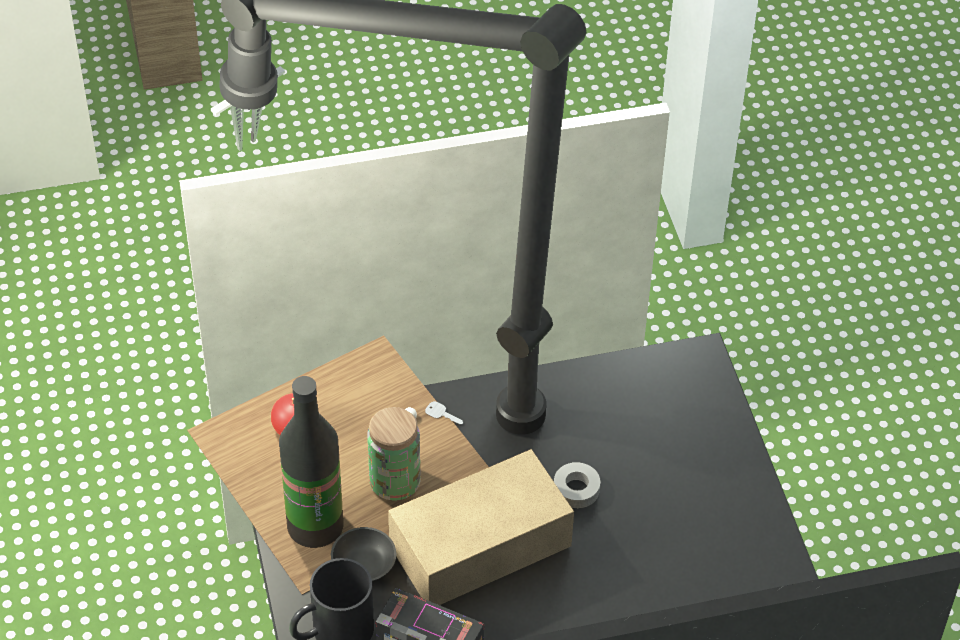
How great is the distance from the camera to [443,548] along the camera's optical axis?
2791 millimetres

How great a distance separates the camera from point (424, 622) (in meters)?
2.737

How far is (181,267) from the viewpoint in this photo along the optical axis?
13.905 feet

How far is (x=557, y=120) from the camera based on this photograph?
2557mm

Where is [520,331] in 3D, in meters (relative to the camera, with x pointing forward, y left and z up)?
(2.855, -0.053, -0.015)

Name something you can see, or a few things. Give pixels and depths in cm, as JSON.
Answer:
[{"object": "jar", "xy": [394, 453], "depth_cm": 285.3}, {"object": "box", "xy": [481, 528], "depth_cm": 281.2}]

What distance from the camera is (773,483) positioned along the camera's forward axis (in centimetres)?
296.7

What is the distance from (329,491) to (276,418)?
0.204m

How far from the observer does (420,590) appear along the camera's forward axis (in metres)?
2.829

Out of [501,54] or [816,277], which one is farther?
[501,54]

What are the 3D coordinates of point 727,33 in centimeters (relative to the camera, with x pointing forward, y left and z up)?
(385.3, -44.0, 50.9)

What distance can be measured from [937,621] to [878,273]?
6.166 ft

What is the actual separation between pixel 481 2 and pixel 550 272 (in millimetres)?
1429

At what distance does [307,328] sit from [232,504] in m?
0.459

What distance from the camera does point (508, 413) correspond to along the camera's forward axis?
299.4 cm

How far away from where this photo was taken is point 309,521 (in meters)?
2.840

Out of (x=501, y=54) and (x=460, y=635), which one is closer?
(x=460, y=635)

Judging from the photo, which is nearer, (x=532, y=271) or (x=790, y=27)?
(x=532, y=271)
